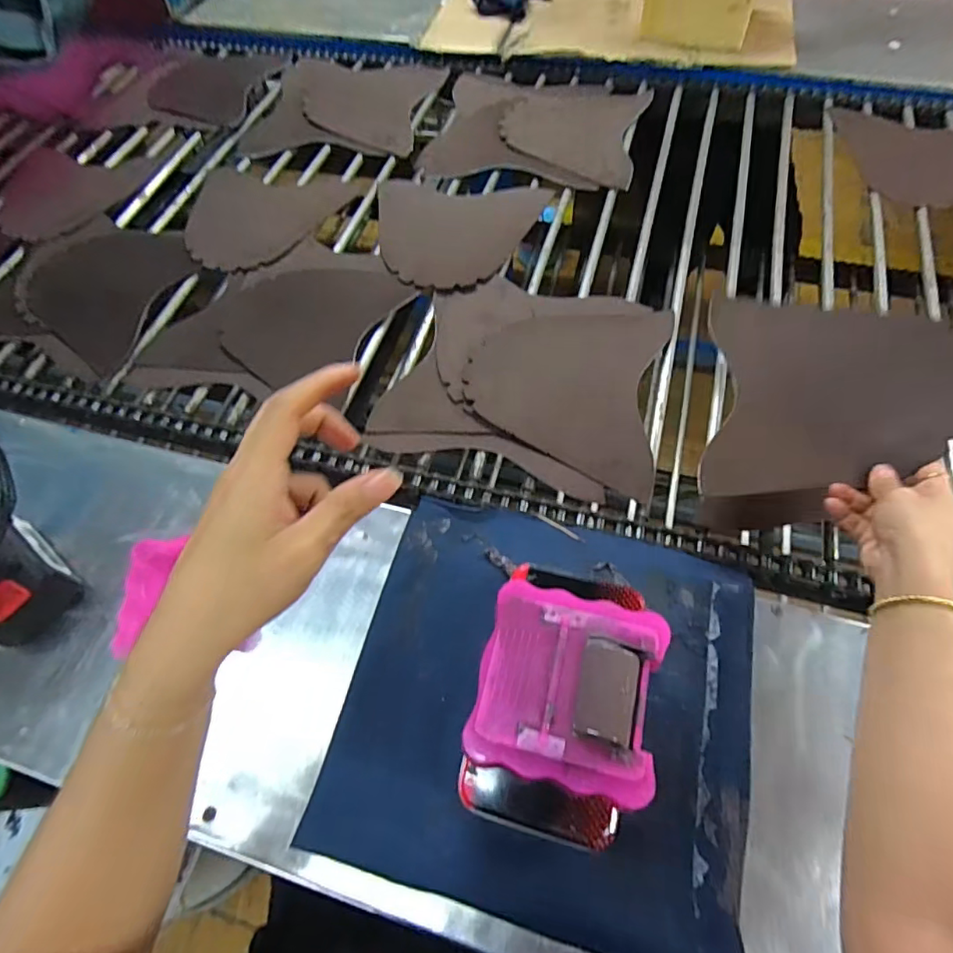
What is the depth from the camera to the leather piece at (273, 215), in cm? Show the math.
Opposite edges: (205, 181), (362, 195)
Real size parallel to the image plane ≈ 23.1 cm
Apparent size = √((362 - 205)² + (195 - 181)²) = 158 px
Focal length ≈ 550 px
Depth = focal length · real size / apparent size = 550 · 23.1 / 158 = 80.4 cm
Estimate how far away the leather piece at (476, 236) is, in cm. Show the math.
Opposite edges: (378, 190), (551, 199)
Real size parallel to the image plane ≈ 24.2 cm
Apparent size = √((551 - 378)² + (199 - 190)²) = 173 px
Depth = focal length · real size / apparent size = 550 · 24.2 / 173 = 76.9 cm
